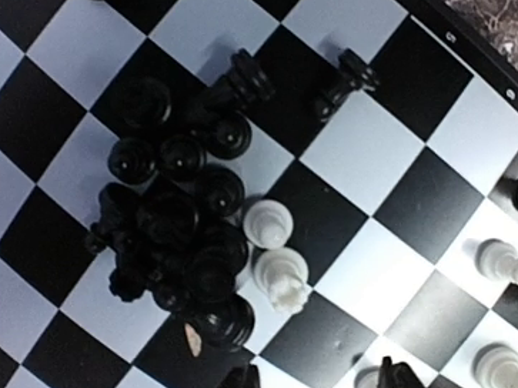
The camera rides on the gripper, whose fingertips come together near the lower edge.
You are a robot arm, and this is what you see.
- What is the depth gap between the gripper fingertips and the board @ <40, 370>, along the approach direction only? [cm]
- 3.5 cm.
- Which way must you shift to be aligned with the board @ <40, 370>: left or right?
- Left.
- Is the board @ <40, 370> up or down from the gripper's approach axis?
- Down.
